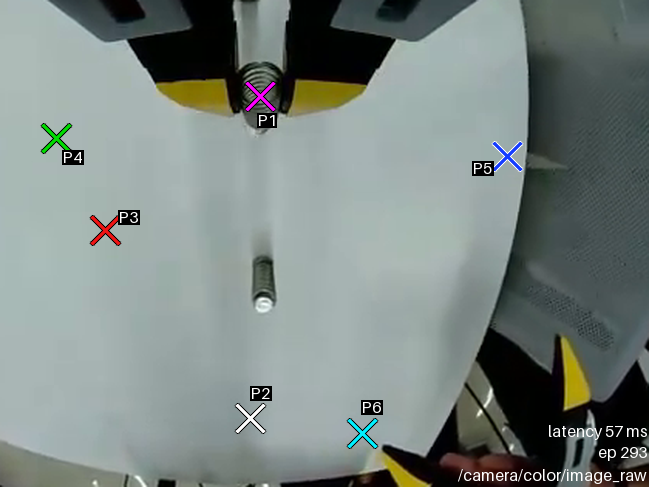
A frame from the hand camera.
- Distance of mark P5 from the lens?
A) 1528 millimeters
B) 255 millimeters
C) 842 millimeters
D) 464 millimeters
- B) 255 millimeters
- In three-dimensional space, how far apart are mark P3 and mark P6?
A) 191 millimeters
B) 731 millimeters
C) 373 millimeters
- C) 373 millimeters
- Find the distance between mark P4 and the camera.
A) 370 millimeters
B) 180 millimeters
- B) 180 millimeters
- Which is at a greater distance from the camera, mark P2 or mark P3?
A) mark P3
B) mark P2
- B) mark P2
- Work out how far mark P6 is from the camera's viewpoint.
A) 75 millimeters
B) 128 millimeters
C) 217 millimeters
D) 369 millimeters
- D) 369 millimeters
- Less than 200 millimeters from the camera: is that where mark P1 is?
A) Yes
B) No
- A) Yes
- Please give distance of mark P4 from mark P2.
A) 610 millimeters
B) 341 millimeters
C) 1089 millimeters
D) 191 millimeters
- B) 341 millimeters
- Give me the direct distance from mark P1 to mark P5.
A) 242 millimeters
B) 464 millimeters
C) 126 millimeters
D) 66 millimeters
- A) 242 millimeters
